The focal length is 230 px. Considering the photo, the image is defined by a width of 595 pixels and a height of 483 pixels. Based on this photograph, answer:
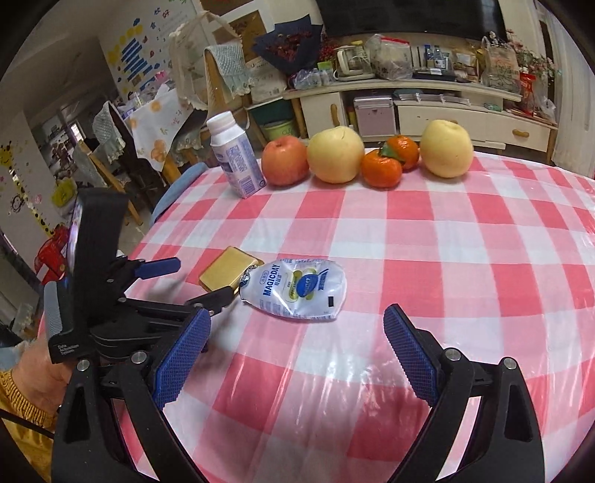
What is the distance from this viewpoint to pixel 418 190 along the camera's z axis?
10.10 inches

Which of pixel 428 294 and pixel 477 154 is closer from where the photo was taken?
pixel 428 294

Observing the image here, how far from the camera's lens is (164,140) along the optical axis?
1.098 meters

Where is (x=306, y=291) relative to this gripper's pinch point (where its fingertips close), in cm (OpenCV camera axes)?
(0.5, 0.0, 5.3)

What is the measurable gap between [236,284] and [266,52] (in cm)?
141.3

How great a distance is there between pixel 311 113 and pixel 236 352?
1.343m

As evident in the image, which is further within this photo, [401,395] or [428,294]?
[428,294]

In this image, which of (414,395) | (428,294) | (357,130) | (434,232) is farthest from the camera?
(357,130)

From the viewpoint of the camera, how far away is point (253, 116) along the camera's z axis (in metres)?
1.380

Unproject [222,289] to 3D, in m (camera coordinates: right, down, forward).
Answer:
(-0.066, 0.038, 0.189)

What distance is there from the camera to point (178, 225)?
359mm

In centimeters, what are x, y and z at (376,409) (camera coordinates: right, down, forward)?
(5.2, 11.0, 11.9)

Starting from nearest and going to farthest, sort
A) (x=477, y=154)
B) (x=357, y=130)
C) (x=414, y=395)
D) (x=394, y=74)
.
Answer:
(x=414, y=395)
(x=477, y=154)
(x=394, y=74)
(x=357, y=130)

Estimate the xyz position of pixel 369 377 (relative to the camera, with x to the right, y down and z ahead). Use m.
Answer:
(0.049, 0.093, 0.137)

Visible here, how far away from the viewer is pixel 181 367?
74mm

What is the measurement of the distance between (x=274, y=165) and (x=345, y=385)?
0.927 ft

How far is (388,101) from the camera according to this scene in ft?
3.181

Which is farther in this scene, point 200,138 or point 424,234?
point 200,138

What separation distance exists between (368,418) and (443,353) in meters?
0.090

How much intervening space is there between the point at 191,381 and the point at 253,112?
1589 millimetres

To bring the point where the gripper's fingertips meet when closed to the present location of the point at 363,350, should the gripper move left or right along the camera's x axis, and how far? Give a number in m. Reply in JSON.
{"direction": "right", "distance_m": 0.047}

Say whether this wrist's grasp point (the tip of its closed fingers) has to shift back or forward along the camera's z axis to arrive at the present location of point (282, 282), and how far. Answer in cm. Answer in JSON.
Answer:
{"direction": "forward", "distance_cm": 6.2}

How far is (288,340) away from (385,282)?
0.315 ft

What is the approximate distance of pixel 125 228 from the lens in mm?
1649

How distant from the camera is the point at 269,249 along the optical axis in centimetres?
25.4

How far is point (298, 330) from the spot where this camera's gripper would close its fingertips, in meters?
0.059

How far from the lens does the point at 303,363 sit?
0.517 feet
